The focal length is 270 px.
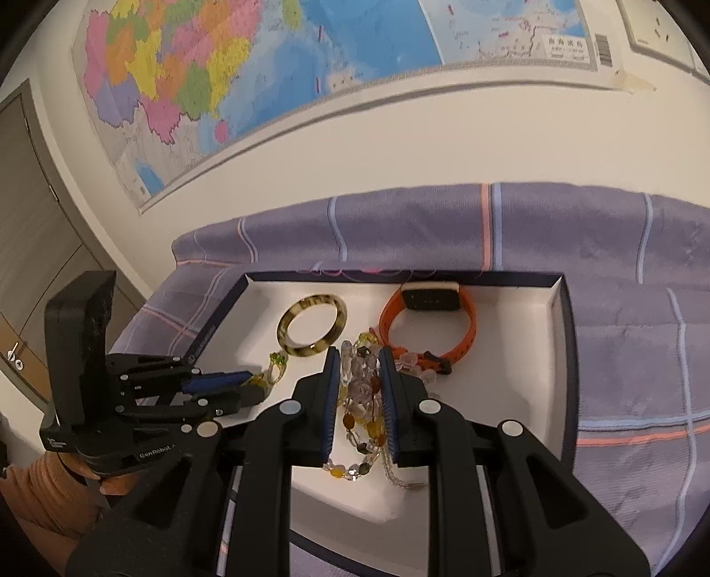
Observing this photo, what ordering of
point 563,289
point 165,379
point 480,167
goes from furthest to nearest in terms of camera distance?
1. point 480,167
2. point 165,379
3. point 563,289

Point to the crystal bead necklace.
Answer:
(362, 391)

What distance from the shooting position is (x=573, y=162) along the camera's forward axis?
16.3cm

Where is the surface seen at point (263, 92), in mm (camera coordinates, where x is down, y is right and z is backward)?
(-209, -102, -226)

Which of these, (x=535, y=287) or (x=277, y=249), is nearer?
(x=535, y=287)

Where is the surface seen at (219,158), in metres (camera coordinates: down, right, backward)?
(-0.182, -0.198, -0.323)

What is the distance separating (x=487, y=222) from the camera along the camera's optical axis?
0.728 ft

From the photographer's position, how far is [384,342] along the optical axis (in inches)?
6.89

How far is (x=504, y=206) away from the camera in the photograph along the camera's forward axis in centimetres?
20.6

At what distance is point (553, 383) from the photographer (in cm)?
12.4

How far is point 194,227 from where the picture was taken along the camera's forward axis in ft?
1.619

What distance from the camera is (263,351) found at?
22.9cm

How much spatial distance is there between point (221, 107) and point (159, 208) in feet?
1.279

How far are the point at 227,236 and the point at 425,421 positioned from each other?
0.430m

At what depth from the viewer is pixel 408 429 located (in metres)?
0.069

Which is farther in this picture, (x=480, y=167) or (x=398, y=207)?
(x=398, y=207)

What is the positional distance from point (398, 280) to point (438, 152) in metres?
0.127

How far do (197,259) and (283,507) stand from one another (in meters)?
0.570
